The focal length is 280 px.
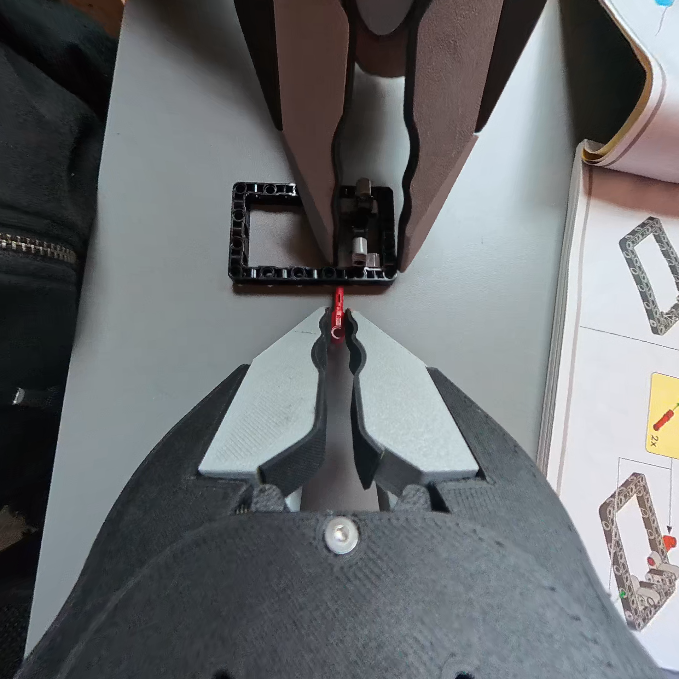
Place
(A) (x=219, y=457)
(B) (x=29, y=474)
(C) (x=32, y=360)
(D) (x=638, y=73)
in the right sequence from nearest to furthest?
1. (A) (x=219, y=457)
2. (C) (x=32, y=360)
3. (B) (x=29, y=474)
4. (D) (x=638, y=73)

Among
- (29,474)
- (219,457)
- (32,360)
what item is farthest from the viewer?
(29,474)

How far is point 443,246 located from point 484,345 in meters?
0.061

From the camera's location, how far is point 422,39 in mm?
92

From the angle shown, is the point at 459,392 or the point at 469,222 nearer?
the point at 459,392

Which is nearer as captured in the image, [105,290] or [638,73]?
[105,290]

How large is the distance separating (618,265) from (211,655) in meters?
0.232

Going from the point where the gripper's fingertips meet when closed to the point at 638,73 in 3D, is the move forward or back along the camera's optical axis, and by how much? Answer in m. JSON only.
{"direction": "forward", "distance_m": 0.035}

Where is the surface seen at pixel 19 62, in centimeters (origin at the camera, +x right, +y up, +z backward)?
(-16.4, 14.2, -14.6)

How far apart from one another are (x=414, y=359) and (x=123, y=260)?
6.32 inches

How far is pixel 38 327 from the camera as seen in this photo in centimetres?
12.9

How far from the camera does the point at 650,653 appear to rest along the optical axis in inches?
5.33

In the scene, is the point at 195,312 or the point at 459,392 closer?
the point at 459,392

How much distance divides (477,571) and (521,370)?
0.449ft

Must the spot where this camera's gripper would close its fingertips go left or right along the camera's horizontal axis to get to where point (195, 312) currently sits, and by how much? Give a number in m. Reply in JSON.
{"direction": "left", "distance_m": 0.077}

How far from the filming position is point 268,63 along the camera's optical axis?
100 millimetres

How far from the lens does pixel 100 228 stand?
0.155m

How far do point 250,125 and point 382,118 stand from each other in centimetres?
8.0

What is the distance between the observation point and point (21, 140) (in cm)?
11.9

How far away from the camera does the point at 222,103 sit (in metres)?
0.170

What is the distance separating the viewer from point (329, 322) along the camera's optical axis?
13.5cm

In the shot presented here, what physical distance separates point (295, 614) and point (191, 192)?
0.188 m

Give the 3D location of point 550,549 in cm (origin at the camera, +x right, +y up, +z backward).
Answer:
(3.8, -3.8, -5.2)

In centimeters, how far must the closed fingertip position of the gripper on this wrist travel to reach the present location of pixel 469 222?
9.6

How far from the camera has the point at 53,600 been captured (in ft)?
0.424

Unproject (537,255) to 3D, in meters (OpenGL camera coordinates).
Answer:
(0.116, 0.050, -0.167)

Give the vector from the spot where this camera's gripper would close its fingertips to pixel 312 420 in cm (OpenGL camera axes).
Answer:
(-0.7, -3.6, 7.7)
